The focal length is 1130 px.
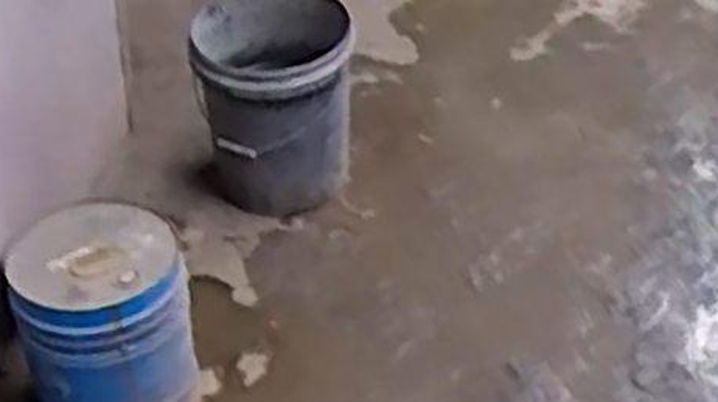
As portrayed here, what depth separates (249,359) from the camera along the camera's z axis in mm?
2017

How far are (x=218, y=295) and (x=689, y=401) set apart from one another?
888 millimetres

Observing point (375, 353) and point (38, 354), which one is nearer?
point (38, 354)

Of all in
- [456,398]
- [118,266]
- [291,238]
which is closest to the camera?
[118,266]

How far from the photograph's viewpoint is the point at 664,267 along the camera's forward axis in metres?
2.208

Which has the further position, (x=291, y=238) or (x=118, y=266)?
(x=291, y=238)

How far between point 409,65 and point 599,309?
0.794m

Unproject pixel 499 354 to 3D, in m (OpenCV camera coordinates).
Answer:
(0.258, 0.282, 2.067)

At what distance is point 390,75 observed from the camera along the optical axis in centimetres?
259.9

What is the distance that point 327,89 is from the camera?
6.560 feet

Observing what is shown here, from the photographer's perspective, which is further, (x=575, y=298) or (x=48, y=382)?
(x=575, y=298)

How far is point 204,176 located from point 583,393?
86.5cm

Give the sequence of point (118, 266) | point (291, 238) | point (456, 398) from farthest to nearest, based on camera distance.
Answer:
point (291, 238), point (456, 398), point (118, 266)

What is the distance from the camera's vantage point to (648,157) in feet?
7.986

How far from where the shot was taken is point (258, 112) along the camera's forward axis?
2091 millimetres

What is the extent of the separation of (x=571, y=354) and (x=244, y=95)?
29.94 inches

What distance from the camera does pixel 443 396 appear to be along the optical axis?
1.981 metres

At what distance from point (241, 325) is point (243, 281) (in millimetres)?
88

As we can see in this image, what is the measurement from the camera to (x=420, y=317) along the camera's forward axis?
2.115 metres

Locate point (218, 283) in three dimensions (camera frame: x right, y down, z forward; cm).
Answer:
(-26.8, 15.7, 215.7)

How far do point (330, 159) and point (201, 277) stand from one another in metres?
0.333

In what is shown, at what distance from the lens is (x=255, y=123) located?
2.109 metres

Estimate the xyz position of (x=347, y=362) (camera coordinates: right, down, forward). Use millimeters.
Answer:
(-21, 295, 2062)
